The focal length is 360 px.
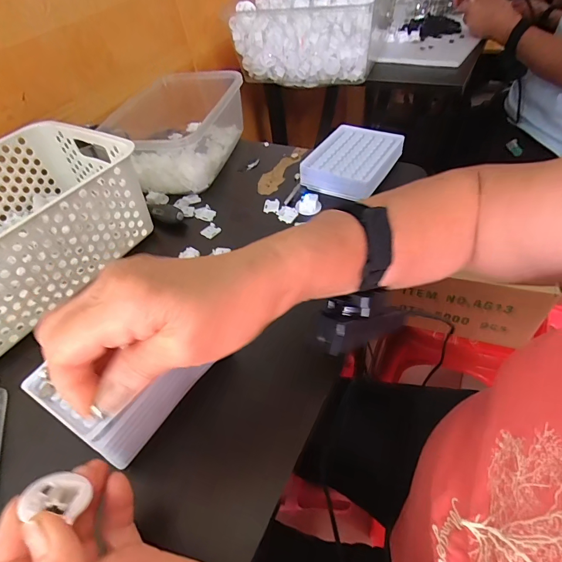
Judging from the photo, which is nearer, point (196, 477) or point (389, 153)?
point (196, 477)

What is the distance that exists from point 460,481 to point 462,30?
1.008m

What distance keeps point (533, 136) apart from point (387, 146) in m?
0.529

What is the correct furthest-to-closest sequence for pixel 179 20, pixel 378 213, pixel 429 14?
pixel 429 14
pixel 179 20
pixel 378 213

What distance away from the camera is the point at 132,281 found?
0.167m

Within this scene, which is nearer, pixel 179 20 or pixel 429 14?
pixel 179 20

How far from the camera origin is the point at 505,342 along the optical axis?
0.648 metres

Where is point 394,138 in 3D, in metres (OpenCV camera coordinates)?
(0.160, -0.202, 0.514)

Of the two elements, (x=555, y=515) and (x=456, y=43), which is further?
(x=456, y=43)

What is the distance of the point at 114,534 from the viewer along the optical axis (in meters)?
0.227

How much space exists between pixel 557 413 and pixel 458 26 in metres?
1.012

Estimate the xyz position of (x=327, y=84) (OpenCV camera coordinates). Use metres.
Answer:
(0.092, -0.393, 0.729)

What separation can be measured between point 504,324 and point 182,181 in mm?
576

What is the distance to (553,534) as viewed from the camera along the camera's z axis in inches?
7.21

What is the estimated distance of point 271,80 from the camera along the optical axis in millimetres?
751

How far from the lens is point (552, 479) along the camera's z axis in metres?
0.195

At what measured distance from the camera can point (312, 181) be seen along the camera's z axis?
0.488 metres

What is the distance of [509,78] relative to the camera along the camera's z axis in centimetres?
82.5

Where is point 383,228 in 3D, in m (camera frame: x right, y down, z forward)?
(0.072, -0.037, 0.257)

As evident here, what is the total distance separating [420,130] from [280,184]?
54.9 centimetres

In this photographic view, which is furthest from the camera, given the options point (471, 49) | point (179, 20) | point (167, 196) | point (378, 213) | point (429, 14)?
point (429, 14)

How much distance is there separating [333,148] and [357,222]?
30.4 centimetres

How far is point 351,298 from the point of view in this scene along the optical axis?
0.269 metres
